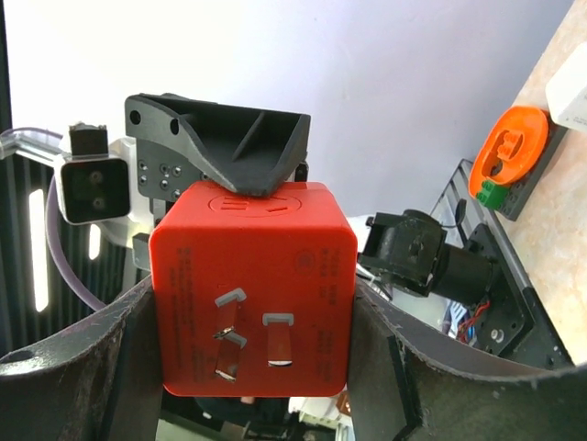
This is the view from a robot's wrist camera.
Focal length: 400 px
Does the red plastic cube socket measure wider than 5.6 inches across? (Y/N)
=> N
How far back from the lens is the red plastic cube socket in inches? Roughly is fine. Leave out the unit.
=> 4
